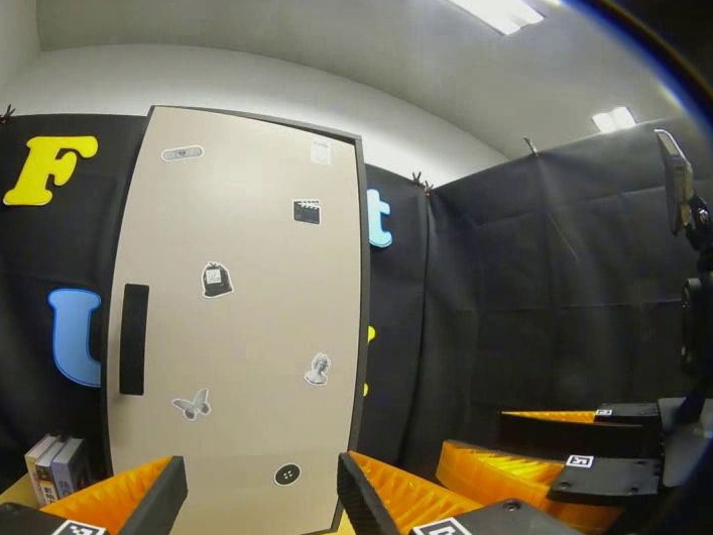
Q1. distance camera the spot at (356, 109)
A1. 1.482 m

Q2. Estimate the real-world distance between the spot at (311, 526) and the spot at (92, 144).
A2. 1.333 m

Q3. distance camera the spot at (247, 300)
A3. 0.420 m

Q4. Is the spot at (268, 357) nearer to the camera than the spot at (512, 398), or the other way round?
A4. The spot at (268, 357)

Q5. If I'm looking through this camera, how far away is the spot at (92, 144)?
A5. 0.742 m

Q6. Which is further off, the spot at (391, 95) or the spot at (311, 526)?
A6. The spot at (391, 95)

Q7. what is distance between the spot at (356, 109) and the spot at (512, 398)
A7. 1.570 m

